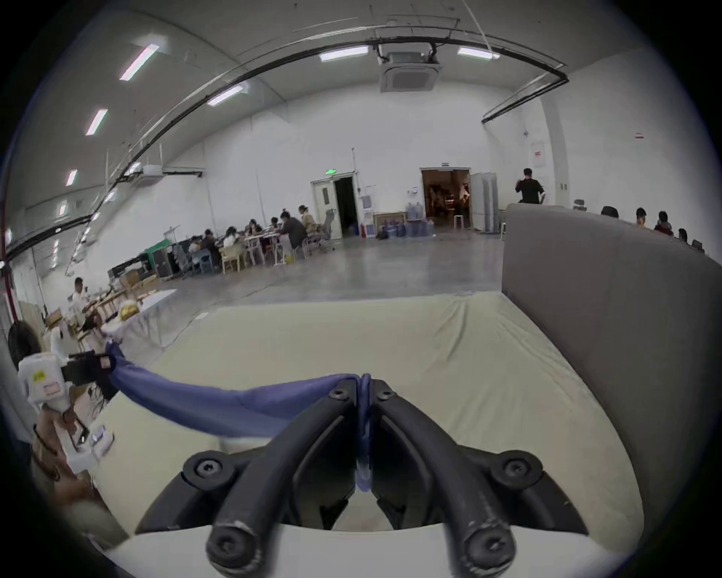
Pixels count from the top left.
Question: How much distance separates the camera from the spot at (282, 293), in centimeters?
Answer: 299.8 centimeters

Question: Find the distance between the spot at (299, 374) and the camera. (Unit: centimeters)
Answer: 71.7 centimeters

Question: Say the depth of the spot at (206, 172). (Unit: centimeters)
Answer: 620.9 centimeters

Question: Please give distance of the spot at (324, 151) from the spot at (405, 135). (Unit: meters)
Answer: 2.624 meters

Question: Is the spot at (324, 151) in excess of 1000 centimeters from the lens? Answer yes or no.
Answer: no

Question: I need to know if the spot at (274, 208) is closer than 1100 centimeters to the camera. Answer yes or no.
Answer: yes

